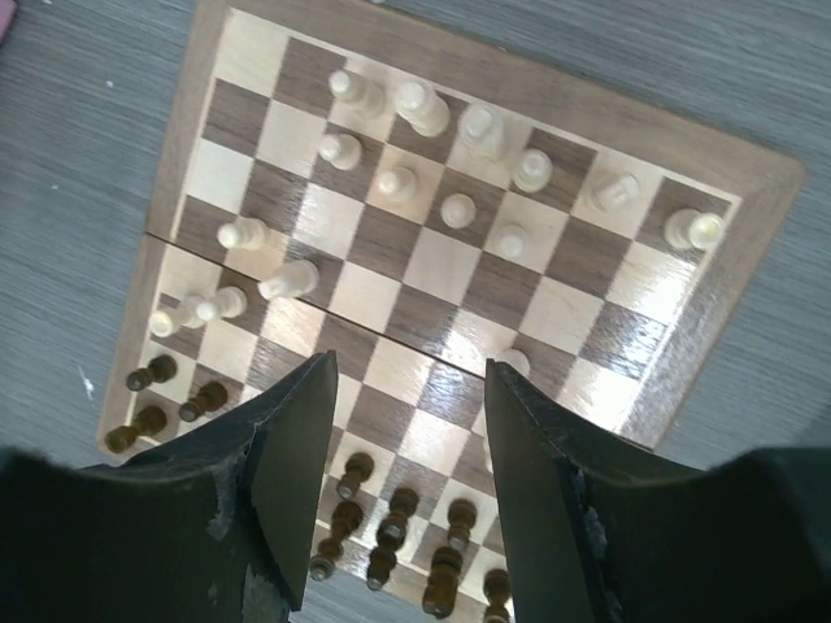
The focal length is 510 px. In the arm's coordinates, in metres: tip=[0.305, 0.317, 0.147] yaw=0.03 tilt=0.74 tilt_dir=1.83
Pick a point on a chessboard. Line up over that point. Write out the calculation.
Chessboard: at (613, 301)
Spot straight below the gripper: (454, 316)
Error right in the picture ≈ 0.073 m
Error up in the picture ≈ 0.010 m
Picture right, in the arm's axes = (cos(yaw), sin(yaw)) = (cos(0.03), sin(0.03)) = (1.000, 0.030)
Picture up, in the arm's axes = (-sin(yaw), cos(yaw)) = (-0.030, 1.000)
Move = error right · picture right + error up · picture up = 0.073 · (1.000, 0.030) + 0.010 · (-0.030, 1.000) = (0.073, 0.012) m
Target = tip + move = (0.305, 0.317) + (0.073, 0.012) = (0.378, 0.329) m
Distance to move = √(0.073² + 0.012²) = 0.074 m
Lined up to begin with (within 0.02 m)? 0.074 ≥ 0.02, so no
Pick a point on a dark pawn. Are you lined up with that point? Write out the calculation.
Dark pawn: at (160, 370)
Spot straight below the gripper: (454, 316)
Error right in the picture ≈ -0.160 m
Error up in the picture ≈ -0.035 m
Picture right, in the arm's axes = (cos(yaw), sin(yaw)) = (cos(0.03), sin(0.03)) = (1.000, 0.030)
Picture up, in the arm's axes = (-sin(yaw), cos(yaw)) = (-0.030, 1.000)
Move = error right · picture right + error up · picture up = -0.160 · (1.000, 0.030) + (-0.035) · (-0.030, 1.000) = (-0.159, -0.040) m
Target = tip + move = (0.305, 0.317) + (-0.159, -0.040) = (0.146, 0.277) m
Distance to move = √((-0.159)² + (-0.040)²) = 0.164 m
Lined up (within 0.02 m)? 0.164 ≥ 0.02, so no
